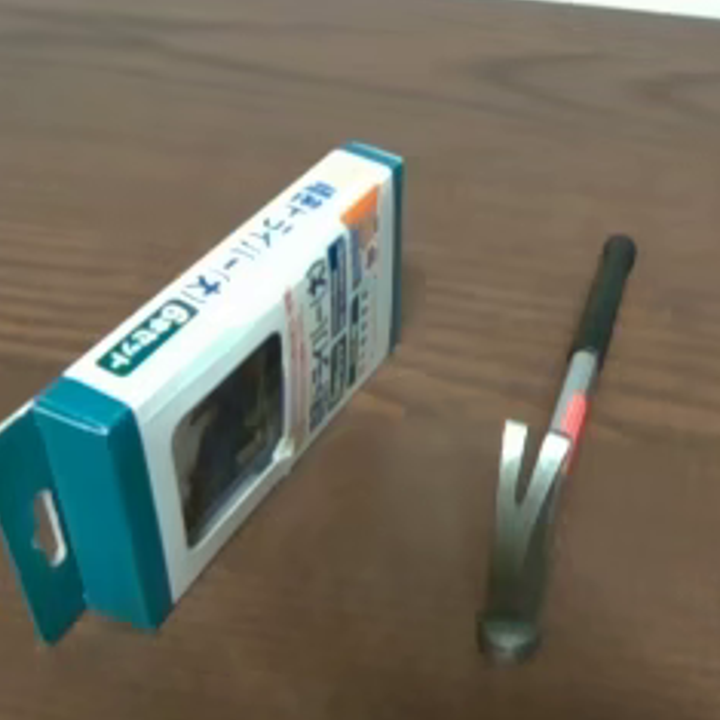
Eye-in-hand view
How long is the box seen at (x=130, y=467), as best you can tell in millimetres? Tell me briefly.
Approximately 142 millimeters.
